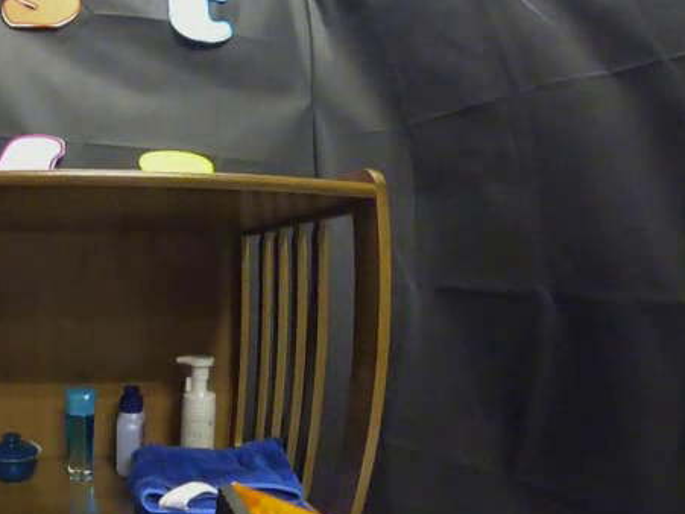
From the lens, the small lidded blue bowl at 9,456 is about 17 in away.
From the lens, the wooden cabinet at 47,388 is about 22 in away.
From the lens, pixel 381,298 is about 17 in away.
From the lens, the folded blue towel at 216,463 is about 19 in away.
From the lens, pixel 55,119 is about 35 in away.
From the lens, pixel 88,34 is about 38 in away.
